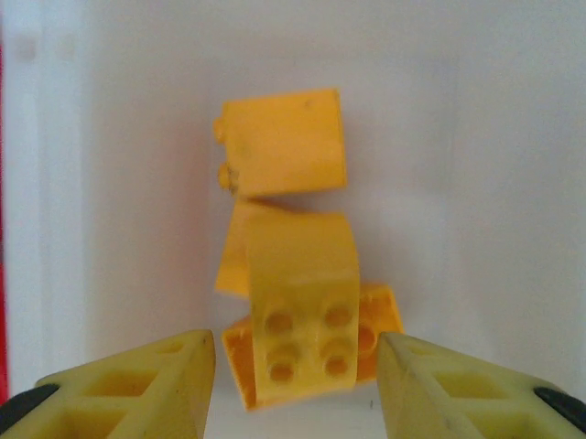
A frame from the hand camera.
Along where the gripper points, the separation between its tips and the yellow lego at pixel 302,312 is 0.01 meters.
